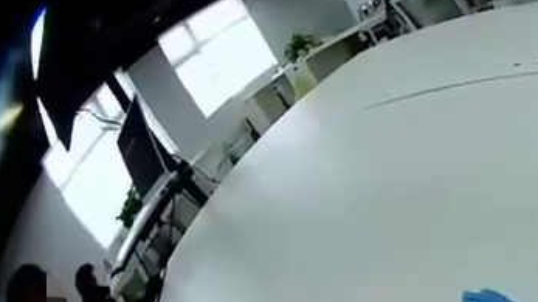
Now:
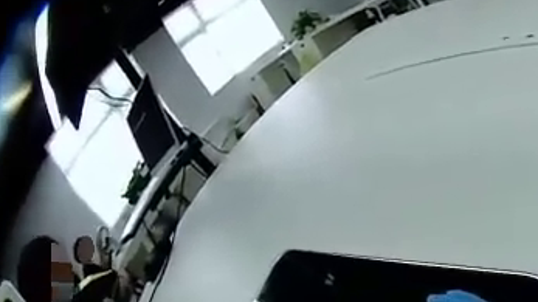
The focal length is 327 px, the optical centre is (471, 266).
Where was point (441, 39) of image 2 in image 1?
[441, 65]
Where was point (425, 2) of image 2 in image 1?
[417, 25]
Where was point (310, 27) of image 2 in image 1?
[304, 50]
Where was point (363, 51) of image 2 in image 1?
[360, 79]
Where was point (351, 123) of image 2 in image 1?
[351, 155]
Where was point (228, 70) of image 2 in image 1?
[223, 93]
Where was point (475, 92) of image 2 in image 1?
[484, 124]
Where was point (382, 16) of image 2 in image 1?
[375, 39]
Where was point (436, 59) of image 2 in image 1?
[438, 87]
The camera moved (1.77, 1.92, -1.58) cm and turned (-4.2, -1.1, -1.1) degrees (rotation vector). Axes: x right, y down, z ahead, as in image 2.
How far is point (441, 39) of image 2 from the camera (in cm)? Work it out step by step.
In image 1: (441, 65)
Lens distortion: too large to triangulate
Estimated depth ~ 48.2 cm
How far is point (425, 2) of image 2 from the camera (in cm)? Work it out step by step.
In image 1: (417, 25)
Lens distortion: too large to triangulate
Estimated depth ~ 154.1 cm
